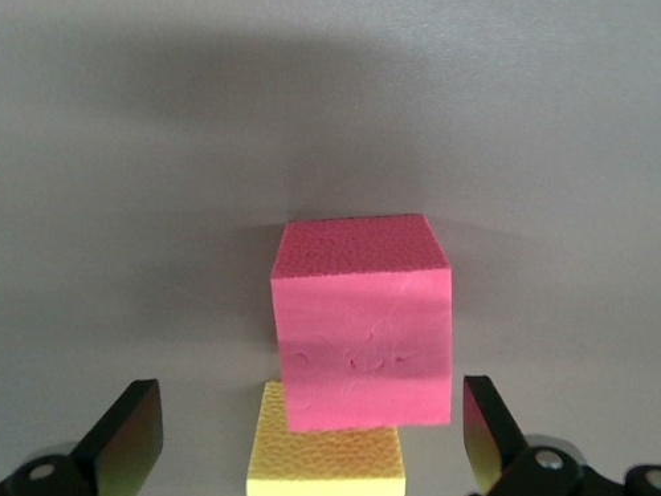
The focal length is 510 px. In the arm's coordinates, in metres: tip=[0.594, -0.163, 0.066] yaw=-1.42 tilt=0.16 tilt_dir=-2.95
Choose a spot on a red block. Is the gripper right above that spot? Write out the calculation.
Red block: at (360, 318)
Spot straight below the gripper: (314, 364)
Offset right in the picture ≈ 0.017 m
Offset up in the picture ≈ 0.017 m
Picture right, in the arm's axes = (cos(yaw), sin(yaw)) = (cos(-1.42), sin(-1.42)) = (0.150, -0.989)
Picture up, in the arm's axes = (-sin(yaw), cos(yaw)) = (0.989, 0.150)
Move = offset right × picture right + offset up × picture up = 0.017 × (0.150, -0.989) + 0.017 × (0.989, 0.150) = (0.019, -0.014) m
Target = tip + move = (0.594, -0.163) + (0.019, -0.014) = (0.613, -0.177) m
Length of the move = √(0.019² + (-0.014)²) = 0.024 m
Lined up (within 0.02 m)? 0.024 ≥ 0.02, so no
